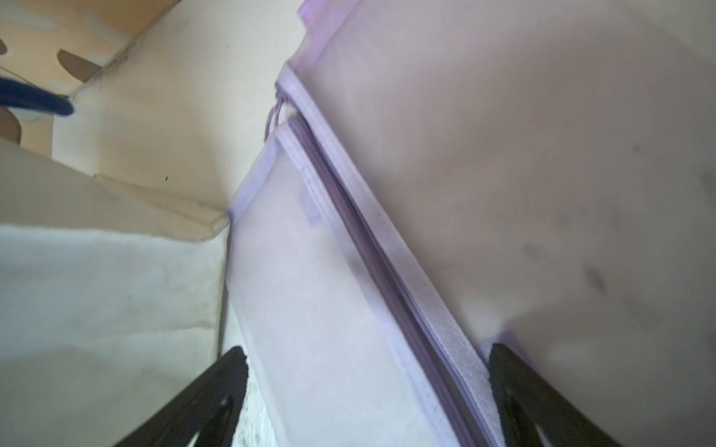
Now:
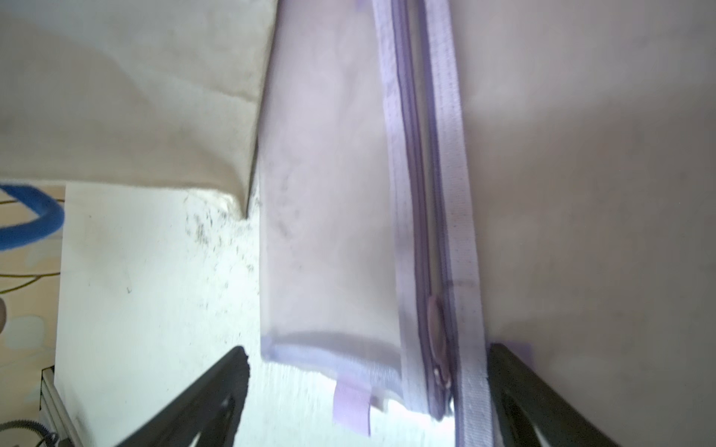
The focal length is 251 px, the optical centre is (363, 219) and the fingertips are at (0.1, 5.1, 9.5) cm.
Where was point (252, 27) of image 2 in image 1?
[205, 263]
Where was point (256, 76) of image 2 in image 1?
[212, 305]
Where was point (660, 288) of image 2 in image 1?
out of view
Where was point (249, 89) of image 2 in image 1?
[207, 318]
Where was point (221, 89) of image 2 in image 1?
[180, 326]
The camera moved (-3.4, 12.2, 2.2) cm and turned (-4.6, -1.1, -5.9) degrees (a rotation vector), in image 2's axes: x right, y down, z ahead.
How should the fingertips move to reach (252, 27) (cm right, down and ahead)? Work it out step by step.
Same point in image 1: (205, 263)
Lens distortion: small
With the camera's turn undone = (205, 263) rotated by (4.6, 1.1, 5.9) degrees = (210, 226)
Parallax in y = 226 − 27 = 199 px
Pixels from centre = 226 − 219 = 7 px
Depth = (focal length × move down − pixels from centre × move ahead) / parallax = (251 × 12.2 − 7 × 2.2) / 199 = (3062.2 − 15.4) / 199 = 3046.8 / 199 = 15.3 cm
Right of the camera ≈ -6.8 cm
Down from the camera ≈ -11.0 cm
Offset = (right, down, depth) − fingertips = (-6.8, -11.0, 15.3) − (0.1, 5.1, 9.5) = (-6.9, -16.1, 5.8) cm
Is that point where the fingertips would close? no
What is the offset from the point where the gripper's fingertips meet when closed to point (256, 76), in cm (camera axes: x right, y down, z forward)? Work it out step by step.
Same point in image 1: (212, 305)
Lens distortion: small, but non-square pixels can throw off triangulation
Depth by eye ≈ 15.5 cm
Right of the camera ≈ -6.7 cm
Down from the camera ≈ -8.3 cm
Offset = (right, down, depth) − fingertips = (-6.7, -8.3, 15.5) − (0.1, 5.1, 9.5) = (-6.8, -13.4, 6.0) cm
Is that point where the fingertips would close? no
